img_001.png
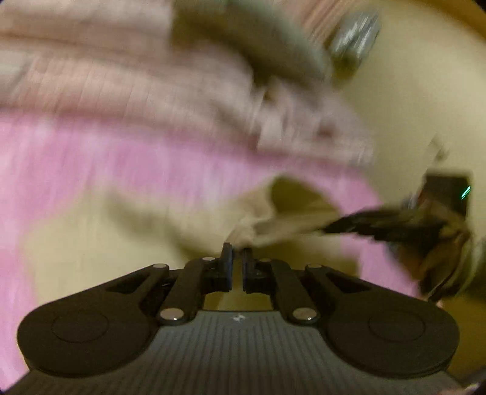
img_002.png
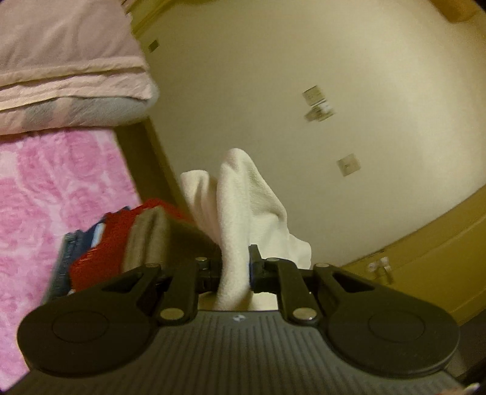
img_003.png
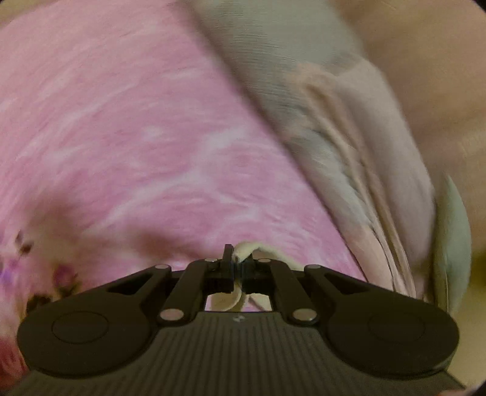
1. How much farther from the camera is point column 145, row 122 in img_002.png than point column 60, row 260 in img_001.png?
1354 mm
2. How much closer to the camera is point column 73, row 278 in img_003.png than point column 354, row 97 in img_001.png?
1464 mm
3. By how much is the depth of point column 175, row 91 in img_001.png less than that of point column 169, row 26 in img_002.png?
1007 mm
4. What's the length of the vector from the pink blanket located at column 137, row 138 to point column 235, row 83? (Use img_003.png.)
~231 mm
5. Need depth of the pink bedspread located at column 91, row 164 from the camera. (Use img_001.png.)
~216 mm
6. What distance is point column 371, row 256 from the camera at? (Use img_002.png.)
~1115 mm
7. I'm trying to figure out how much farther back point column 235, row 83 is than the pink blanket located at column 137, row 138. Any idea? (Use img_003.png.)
~123 mm
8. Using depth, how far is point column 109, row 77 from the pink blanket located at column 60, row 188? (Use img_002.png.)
~270 mm
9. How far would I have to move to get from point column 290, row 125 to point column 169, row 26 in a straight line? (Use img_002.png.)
~1202 mm
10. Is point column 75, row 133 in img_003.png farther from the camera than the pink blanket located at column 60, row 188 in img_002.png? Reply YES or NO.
NO
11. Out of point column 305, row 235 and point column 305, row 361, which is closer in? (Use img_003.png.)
Point column 305, row 361
